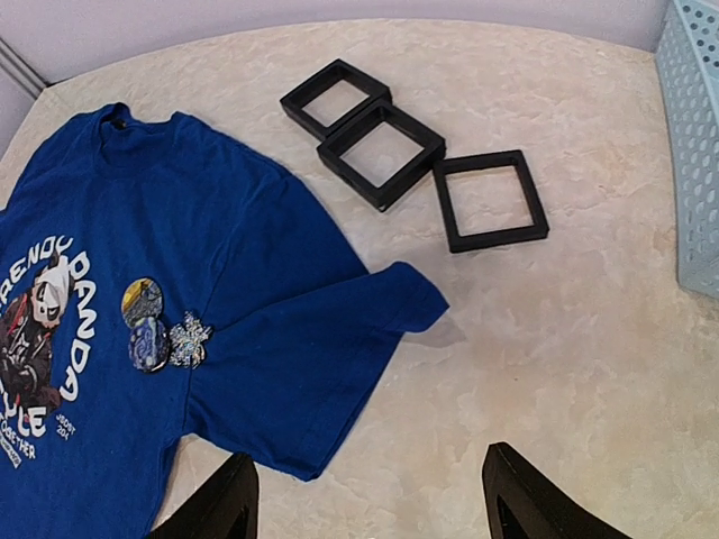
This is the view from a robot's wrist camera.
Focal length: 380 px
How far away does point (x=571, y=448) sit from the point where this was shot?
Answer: Around 19.0 cm
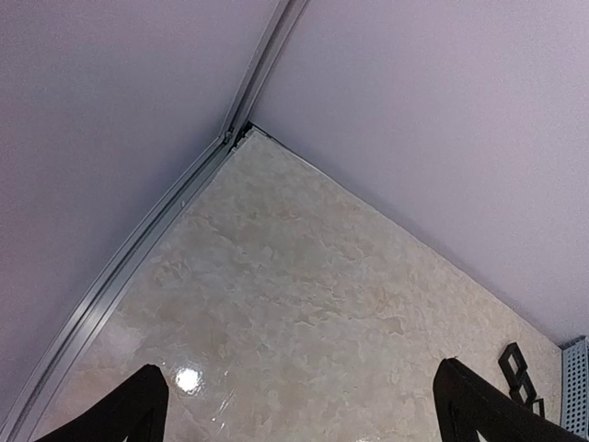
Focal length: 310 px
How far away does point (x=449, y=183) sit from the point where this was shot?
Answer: Around 48.9 cm
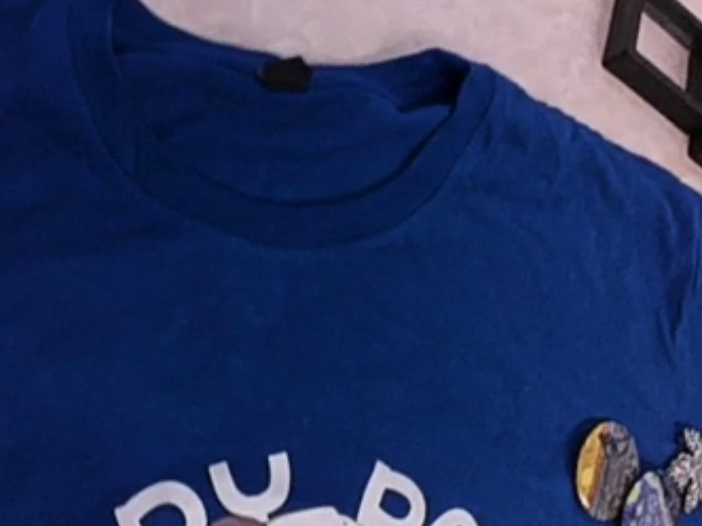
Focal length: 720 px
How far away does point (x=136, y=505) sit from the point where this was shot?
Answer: Around 22.4 cm
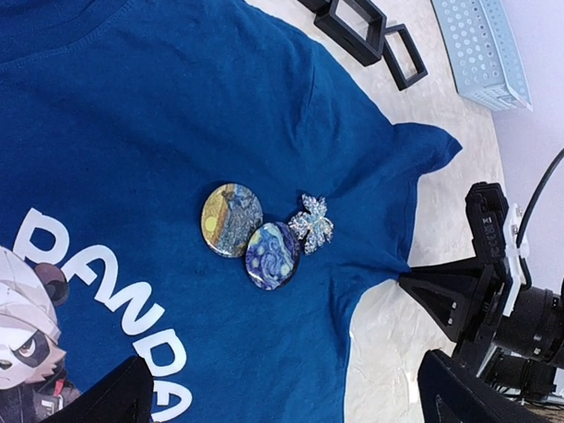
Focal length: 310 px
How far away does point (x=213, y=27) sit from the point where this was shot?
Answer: Around 18.8 cm
